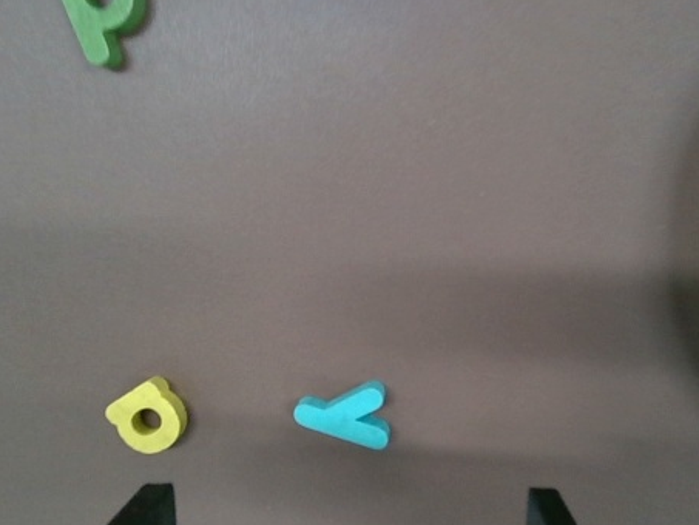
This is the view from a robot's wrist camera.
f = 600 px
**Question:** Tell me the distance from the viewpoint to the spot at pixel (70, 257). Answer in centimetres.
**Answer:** That's 22.4 centimetres.

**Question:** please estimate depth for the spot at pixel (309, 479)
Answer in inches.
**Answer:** 8.9 inches from the camera.

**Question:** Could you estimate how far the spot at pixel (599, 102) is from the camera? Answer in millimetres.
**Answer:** It's about 189 millimetres away.

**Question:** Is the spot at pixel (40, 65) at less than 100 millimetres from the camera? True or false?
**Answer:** false

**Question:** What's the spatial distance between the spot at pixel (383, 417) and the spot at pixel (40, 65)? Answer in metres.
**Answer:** The distance is about 0.171 metres.

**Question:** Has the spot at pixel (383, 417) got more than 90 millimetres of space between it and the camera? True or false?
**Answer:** true

